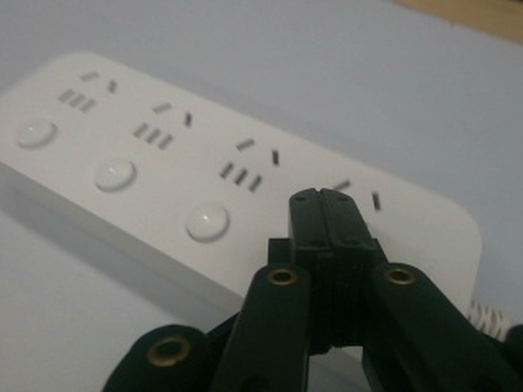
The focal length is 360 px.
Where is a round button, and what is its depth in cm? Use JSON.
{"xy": [208, 218], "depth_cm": 12.3}
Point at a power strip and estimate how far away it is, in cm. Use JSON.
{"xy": [170, 172], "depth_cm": 13.4}
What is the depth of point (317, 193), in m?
0.101
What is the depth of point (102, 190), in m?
0.129
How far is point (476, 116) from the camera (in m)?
0.198
